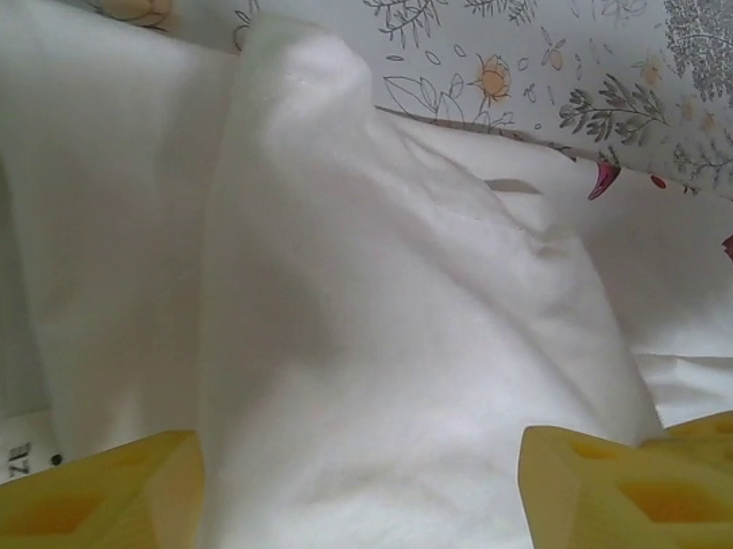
Operator: how far away is point <120, 340> from the camera in this shot
Robot: 0.123 m
Operator: Need depth of point <197, 189> from the camera.
Robot: 0.137 m
Operator: depth from camera for point <600, 510>
Robot: 0.067 m
Operator: Answer this for the image: point <147, 270> closer to the camera than point <462, 262>? (Y/N)
Robot: Y
Operator: What's the camera depth reading for point <605, 356>?
Robot: 0.188 m
Operator: Report the depth value at point <336, 128>.
Robot: 0.136 m
